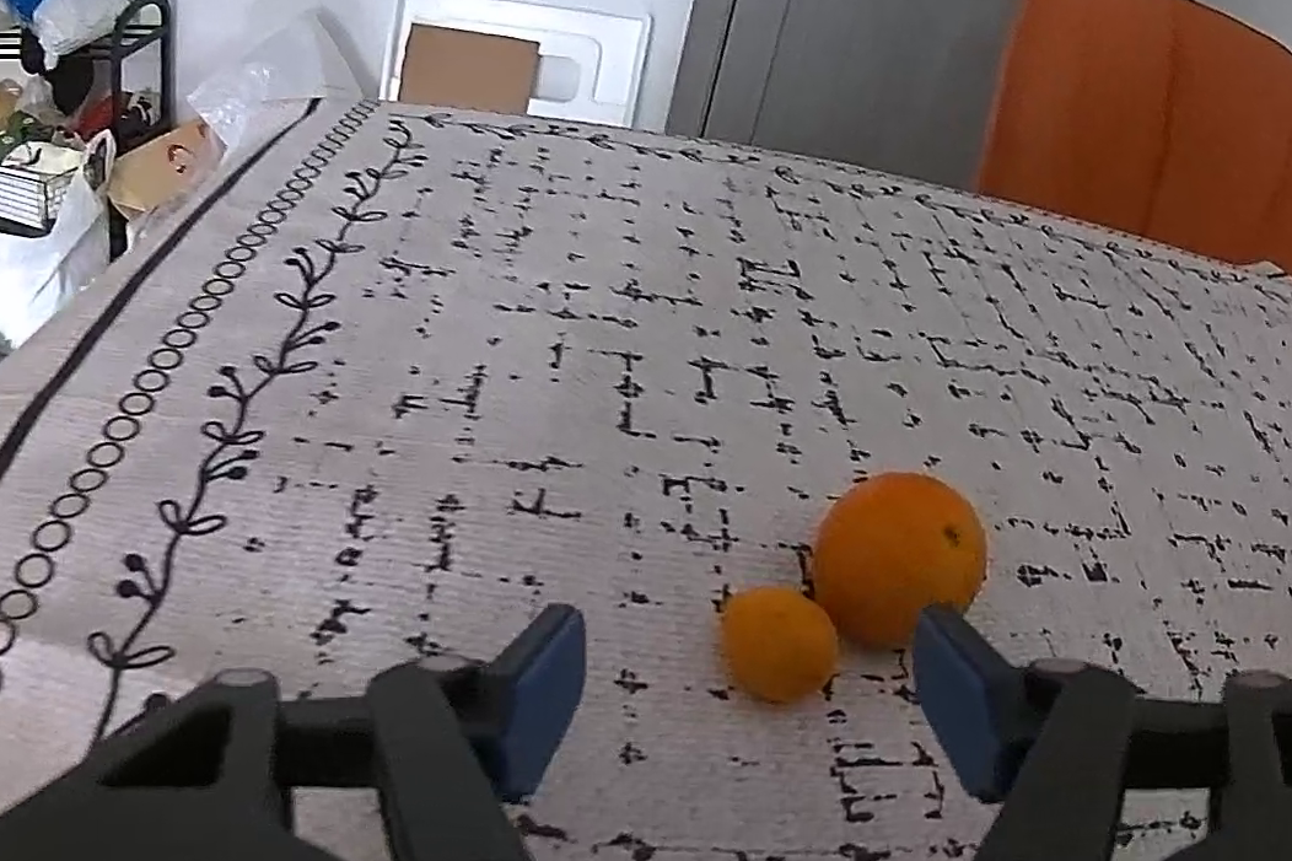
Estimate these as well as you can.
The real-world width of the smaller orange fruit at (780, 647) is close to 24 mm.
From the viewpoint of this photo, the smaller orange fruit at (780, 647) is 188 mm away.
